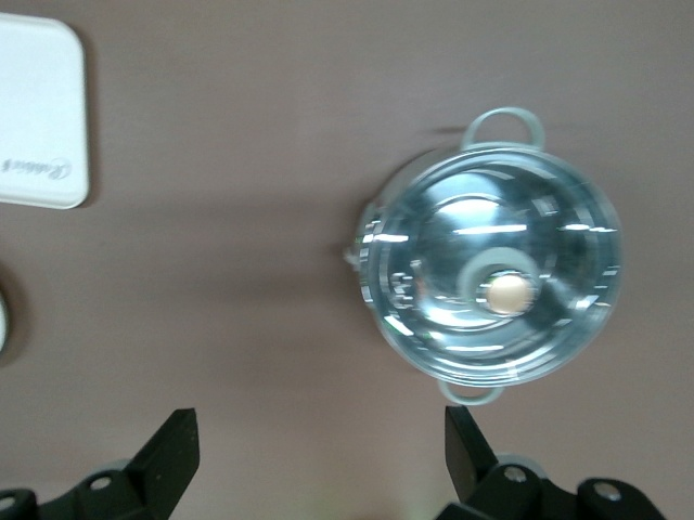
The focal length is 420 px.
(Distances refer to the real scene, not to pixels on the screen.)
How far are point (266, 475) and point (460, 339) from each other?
0.384 metres

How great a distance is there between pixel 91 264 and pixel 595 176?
2.170 feet

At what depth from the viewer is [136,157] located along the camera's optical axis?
0.526 metres

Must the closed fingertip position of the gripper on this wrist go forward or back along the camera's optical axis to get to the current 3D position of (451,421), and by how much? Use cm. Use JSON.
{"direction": "back", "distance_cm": 2.4}

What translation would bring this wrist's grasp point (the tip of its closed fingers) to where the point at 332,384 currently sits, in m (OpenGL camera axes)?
(-0.014, -0.114, -0.433)

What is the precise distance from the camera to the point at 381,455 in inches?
24.56

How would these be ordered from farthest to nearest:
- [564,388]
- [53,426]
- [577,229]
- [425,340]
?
[53,426] → [564,388] → [425,340] → [577,229]

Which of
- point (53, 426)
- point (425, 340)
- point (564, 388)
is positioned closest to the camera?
point (425, 340)

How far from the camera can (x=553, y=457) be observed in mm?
609

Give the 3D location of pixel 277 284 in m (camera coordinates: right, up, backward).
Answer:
(-0.097, -0.030, -0.561)

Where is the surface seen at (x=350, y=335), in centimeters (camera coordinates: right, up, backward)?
(0.1, -10.1, -57.5)

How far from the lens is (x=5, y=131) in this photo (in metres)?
0.521

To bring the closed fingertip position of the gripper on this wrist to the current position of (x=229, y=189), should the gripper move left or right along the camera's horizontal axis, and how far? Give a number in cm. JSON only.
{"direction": "left", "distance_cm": 14.2}

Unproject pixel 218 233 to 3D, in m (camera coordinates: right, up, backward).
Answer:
(-0.171, 0.037, -0.547)

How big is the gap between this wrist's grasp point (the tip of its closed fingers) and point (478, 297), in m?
0.245

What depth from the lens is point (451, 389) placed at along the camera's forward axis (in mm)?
589

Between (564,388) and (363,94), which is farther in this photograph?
(564,388)

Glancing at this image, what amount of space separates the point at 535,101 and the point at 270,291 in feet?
1.320

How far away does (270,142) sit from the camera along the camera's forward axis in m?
0.513

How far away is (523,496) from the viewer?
96 mm

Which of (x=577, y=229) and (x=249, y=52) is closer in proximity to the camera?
(x=577, y=229)

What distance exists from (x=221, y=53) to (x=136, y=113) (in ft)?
0.428

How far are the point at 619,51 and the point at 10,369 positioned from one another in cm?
91.3

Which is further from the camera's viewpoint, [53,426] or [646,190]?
[53,426]

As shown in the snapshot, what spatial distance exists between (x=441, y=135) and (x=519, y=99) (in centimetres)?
9.7

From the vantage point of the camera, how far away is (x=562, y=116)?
487 mm

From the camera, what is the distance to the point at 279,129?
0.509m
